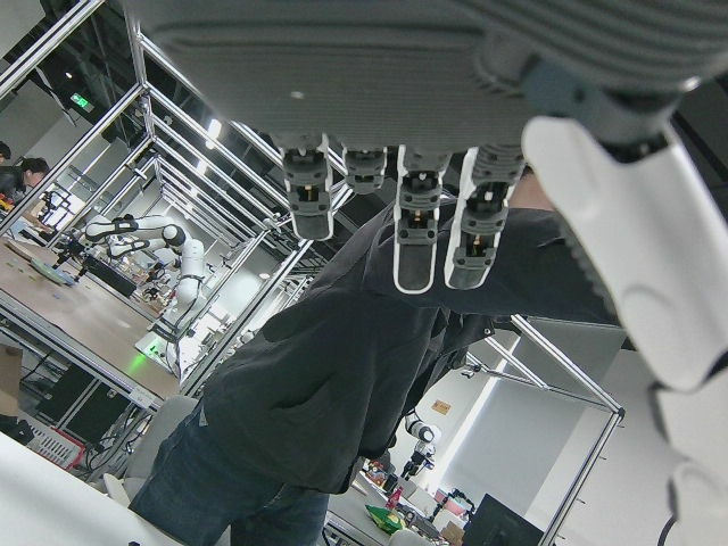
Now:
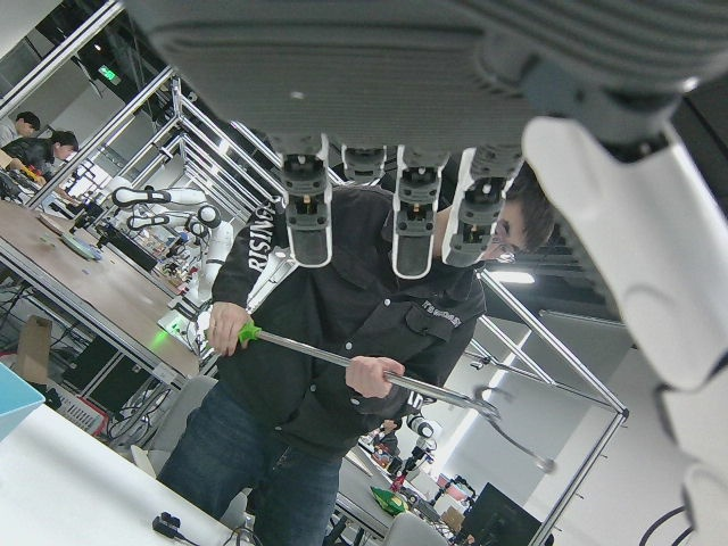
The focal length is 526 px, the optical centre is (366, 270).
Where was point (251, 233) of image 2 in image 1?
moved
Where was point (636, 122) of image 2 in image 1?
on the gripper
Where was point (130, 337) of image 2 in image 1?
[106, 362]
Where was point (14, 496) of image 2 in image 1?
out of view
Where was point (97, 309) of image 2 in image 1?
[71, 336]
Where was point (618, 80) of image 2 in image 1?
on the gripper
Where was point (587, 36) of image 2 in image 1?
on the gripper
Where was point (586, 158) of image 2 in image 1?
on the gripper
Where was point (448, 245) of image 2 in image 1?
moved
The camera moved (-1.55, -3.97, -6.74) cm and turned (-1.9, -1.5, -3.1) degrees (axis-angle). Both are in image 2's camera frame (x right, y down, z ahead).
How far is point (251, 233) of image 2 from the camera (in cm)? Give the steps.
Match in image 1: it moved, so can't triangulate
Depth: about 141.6 cm
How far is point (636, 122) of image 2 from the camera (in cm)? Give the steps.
Match in image 1: it moves with the camera, so can't triangulate
Depth: about 7.3 cm
